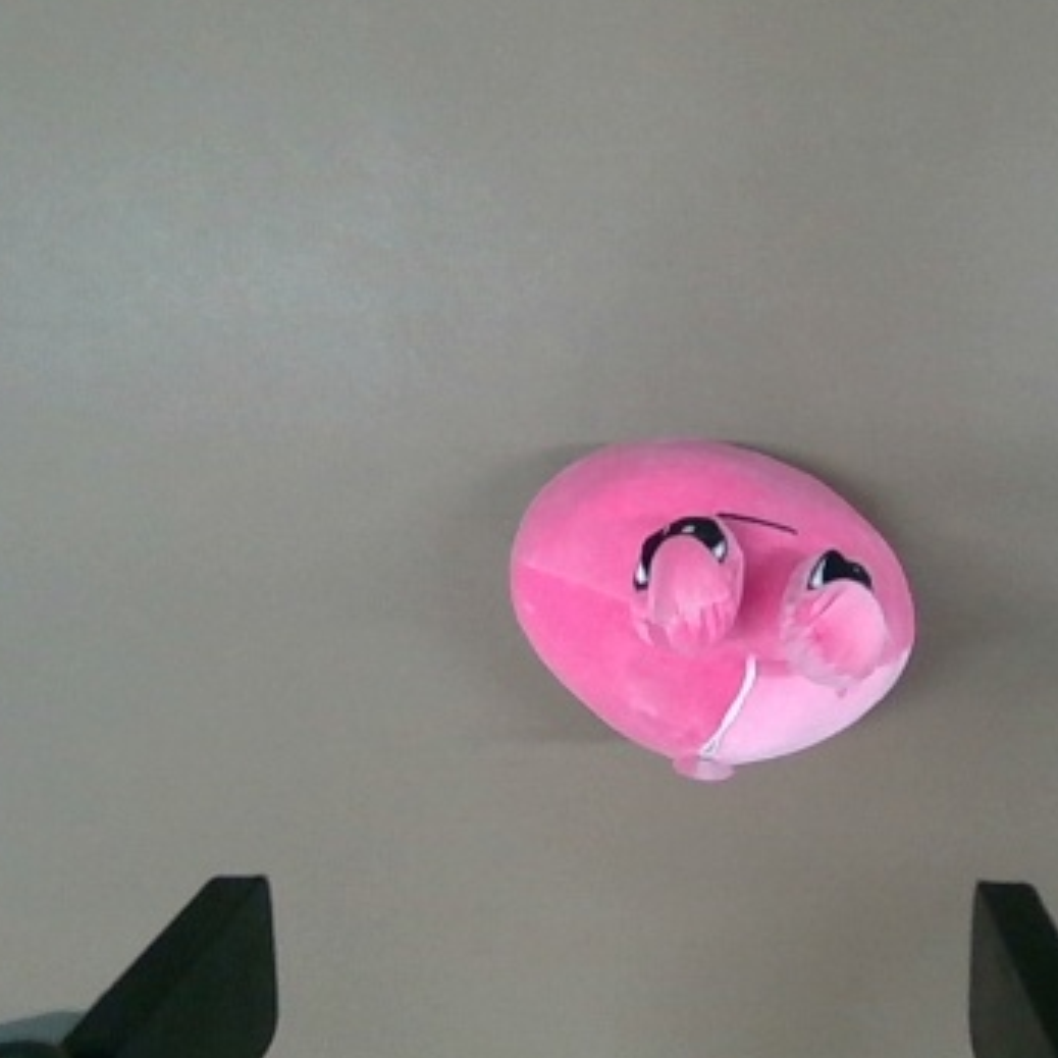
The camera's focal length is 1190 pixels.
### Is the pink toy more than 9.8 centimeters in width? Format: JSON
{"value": true}

